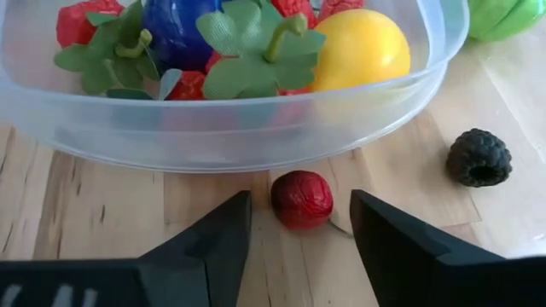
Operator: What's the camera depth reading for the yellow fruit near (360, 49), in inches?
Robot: 3.6 in
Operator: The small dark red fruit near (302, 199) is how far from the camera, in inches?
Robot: 3.9 in
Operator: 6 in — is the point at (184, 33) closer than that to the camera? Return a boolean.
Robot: true
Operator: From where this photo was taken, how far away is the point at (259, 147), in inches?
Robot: 3.1 in
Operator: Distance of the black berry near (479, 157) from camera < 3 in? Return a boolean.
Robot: false
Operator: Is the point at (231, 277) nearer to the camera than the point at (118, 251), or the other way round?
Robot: the point at (231, 277)
